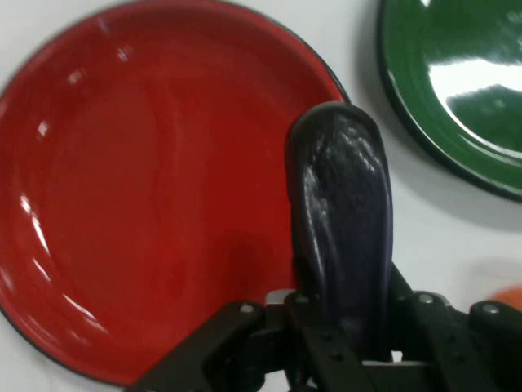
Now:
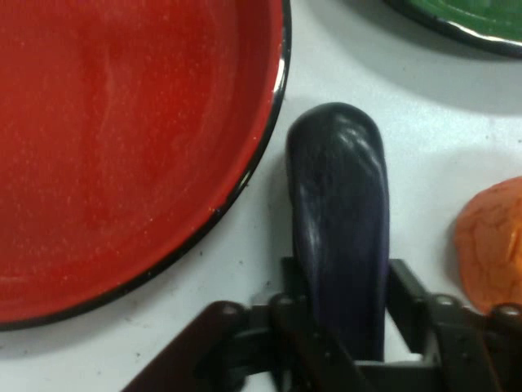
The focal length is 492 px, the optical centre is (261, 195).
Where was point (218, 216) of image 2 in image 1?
hidden
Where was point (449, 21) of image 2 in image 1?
[482, 176]
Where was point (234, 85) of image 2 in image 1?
hidden
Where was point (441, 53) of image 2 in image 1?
[475, 185]
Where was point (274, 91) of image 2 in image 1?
hidden
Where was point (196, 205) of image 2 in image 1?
hidden
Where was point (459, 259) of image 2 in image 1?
hidden
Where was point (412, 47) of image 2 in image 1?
[453, 180]
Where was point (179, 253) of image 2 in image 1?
hidden
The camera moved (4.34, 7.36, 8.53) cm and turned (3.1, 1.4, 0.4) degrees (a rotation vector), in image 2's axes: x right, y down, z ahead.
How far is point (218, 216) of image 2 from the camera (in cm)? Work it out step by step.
Same point in image 1: hidden, so can't triangulate
Estimated depth ≈ 20.6 cm
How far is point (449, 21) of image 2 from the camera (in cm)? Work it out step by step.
Same point in image 1: (482, 176)
Lens distortion: small
Corrected for the turn = (482, 176) rotated by (-3.1, -1.4, -0.4) degrees = (468, 201)
Disparity in y = 201 − 21 = 180 px
Pixels from centre = 201 − 195 = 6 px
Depth = (focal length × move down − pixels from centre × move ahead) ÷ disparity = (492 × 7.36 − 6 × 8.53) ÷ 180 = (3621.12 − 51.18) ÷ 180 = 3569.94 ÷ 180 = 19.8 cm
